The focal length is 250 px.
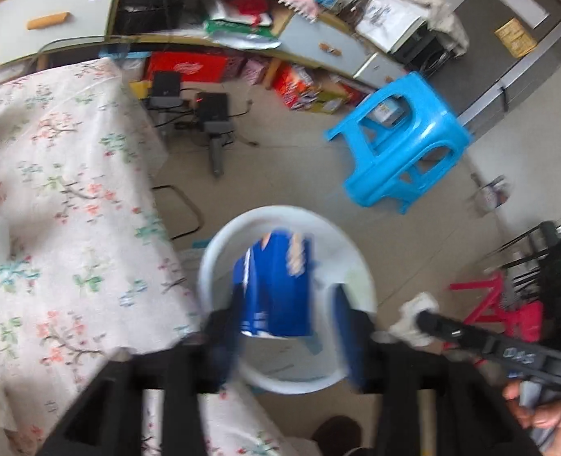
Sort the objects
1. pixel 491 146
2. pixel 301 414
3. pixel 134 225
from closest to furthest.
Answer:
pixel 134 225
pixel 301 414
pixel 491 146

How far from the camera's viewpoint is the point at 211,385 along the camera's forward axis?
67 mm

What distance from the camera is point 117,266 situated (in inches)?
5.98

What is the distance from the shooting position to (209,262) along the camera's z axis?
8.15 inches

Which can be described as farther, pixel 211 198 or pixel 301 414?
pixel 211 198

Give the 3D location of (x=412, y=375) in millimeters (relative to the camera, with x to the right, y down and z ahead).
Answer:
(37, 42, 56)

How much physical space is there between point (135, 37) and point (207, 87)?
360mm

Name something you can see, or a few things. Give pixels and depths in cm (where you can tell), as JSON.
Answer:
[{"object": "bench", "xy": [65, 200]}, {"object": "white bucket", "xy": [216, 253], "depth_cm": 21.4}, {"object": "blue box", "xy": [276, 288]}]

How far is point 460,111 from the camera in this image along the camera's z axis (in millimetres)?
1135

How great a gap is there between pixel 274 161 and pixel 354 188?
0.303 m

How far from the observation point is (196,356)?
72 mm

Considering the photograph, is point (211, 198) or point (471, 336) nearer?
point (471, 336)

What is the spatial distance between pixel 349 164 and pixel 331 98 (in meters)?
0.323

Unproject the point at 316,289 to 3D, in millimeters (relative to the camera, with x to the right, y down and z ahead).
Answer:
(50, 86, 342)

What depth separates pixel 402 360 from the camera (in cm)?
6.3

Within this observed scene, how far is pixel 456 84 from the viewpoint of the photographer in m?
1.072

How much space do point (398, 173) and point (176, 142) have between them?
0.698m

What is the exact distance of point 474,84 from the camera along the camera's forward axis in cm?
98.9
